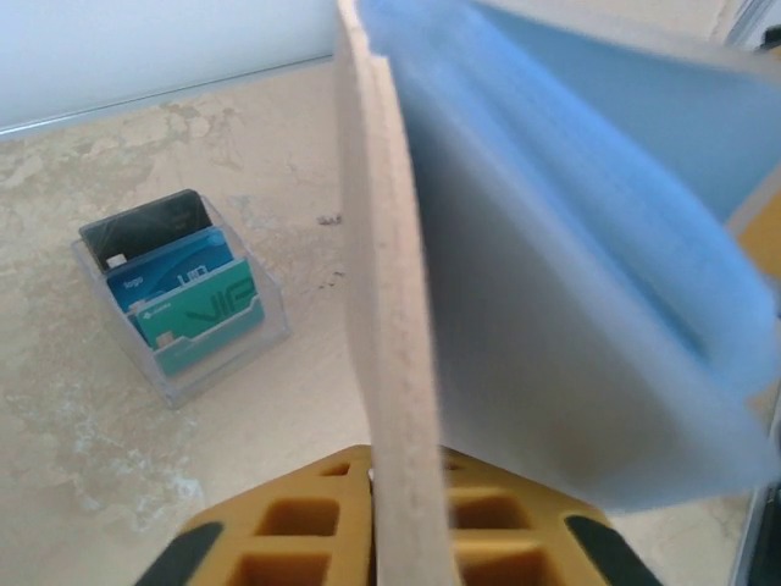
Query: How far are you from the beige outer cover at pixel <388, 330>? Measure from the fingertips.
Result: The gap from the gripper tips to the beige outer cover at pixel <388, 330> is around 1.9 inches.
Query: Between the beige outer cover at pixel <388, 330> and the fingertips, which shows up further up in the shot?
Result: In the shot, the beige outer cover at pixel <388, 330> appears further up.
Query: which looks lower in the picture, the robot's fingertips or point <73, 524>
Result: Point <73, 524> is lower in the picture.
